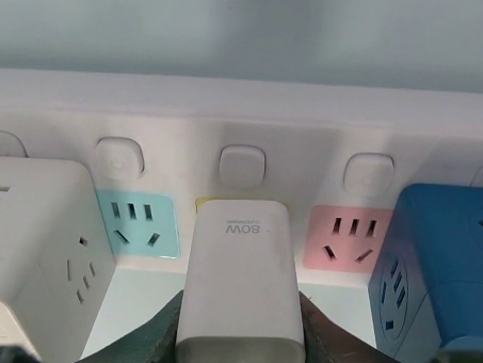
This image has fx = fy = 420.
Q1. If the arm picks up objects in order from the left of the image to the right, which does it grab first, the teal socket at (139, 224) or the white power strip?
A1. the teal socket

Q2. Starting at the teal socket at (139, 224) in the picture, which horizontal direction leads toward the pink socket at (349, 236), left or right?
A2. right

